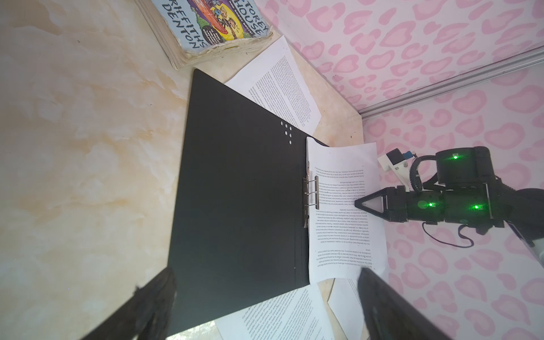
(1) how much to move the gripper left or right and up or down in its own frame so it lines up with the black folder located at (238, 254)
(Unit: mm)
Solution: Left: 36 millimeters, down: 139 millimeters.
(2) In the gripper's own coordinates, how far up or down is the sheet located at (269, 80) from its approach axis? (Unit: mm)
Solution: Up: 66 millimeters.
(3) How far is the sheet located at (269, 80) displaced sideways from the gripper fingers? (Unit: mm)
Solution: Right: 13 millimeters.
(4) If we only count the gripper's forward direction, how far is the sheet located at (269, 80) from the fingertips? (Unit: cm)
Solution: 35.8 centimeters.
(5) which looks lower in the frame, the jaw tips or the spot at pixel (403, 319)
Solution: The spot at pixel (403, 319).
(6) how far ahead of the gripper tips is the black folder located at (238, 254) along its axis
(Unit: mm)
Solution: 136 millimeters.
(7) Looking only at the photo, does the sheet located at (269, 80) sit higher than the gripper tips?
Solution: Yes.
